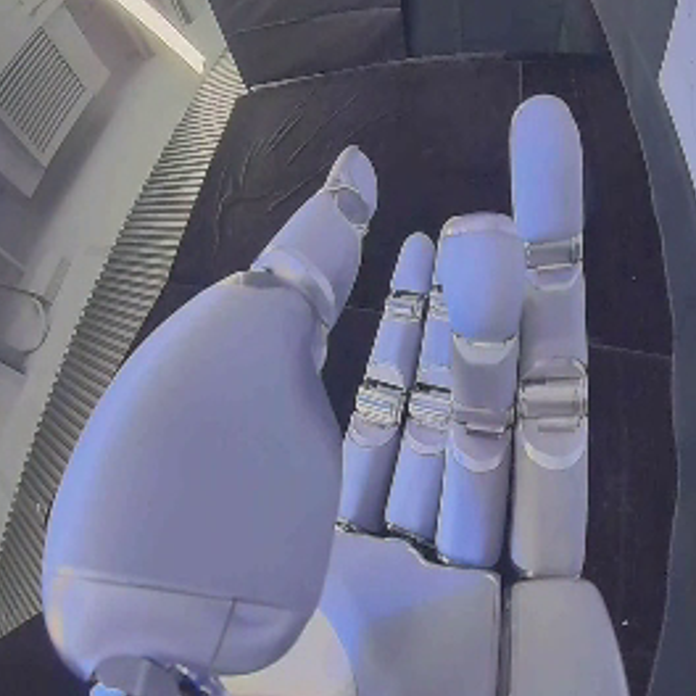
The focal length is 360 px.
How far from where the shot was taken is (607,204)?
763mm

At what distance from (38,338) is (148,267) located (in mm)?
901

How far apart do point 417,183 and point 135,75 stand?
6.919 ft

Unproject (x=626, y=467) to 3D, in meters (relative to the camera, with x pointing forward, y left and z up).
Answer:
(0.620, -0.588, -0.206)

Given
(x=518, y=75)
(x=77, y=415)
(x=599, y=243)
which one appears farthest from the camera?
(x=77, y=415)

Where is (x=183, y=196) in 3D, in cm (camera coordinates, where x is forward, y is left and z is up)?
(138.7, 71.0, 52.8)

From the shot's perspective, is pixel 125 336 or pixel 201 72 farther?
pixel 201 72

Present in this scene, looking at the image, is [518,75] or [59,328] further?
[59,328]

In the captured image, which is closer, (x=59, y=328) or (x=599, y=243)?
(x=599, y=243)

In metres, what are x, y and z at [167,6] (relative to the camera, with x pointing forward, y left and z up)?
(1.756, 1.171, 1.834)

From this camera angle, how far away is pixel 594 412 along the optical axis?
2.184ft

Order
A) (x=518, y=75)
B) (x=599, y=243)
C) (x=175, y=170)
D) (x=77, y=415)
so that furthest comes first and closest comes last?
(x=175, y=170) → (x=77, y=415) → (x=518, y=75) → (x=599, y=243)

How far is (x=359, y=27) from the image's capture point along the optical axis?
3.362 ft

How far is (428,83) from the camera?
1028mm

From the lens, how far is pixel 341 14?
997 millimetres

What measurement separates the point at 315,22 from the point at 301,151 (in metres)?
0.40

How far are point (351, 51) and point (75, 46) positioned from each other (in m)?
1.74

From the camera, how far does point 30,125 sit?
1.35 meters

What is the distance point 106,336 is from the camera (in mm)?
1282

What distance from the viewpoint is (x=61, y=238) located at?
1.62 m

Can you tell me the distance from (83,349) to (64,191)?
0.98m

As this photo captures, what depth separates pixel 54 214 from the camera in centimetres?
160.6

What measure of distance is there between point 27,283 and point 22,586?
1.41 m
